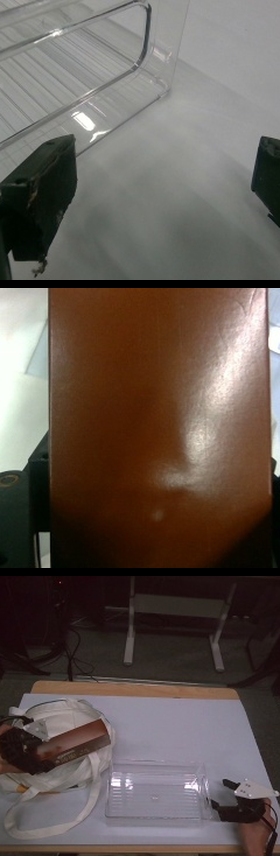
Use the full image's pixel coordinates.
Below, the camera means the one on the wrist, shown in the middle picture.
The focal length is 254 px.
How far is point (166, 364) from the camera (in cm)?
6.8
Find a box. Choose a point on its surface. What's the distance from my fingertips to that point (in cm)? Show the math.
Where the fingertips would meet: pixel (138, 444), depth ≈ 11.4 cm
Box: pixel (158, 417), depth ≈ 6.8 cm
Ahead = object depth − fingertip depth = 6.8 − 11.4 = -4.6 cm
Right of the fingertips ≈ 0.1 cm
Down from the fingertips ≈ -1.0 cm
Total distance = √(ahead² + right² + down²) = √((-4.6)² + 0.1² + (-1.0)²) = 4.7 cm
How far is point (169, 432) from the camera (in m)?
0.068
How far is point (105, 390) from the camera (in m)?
0.068
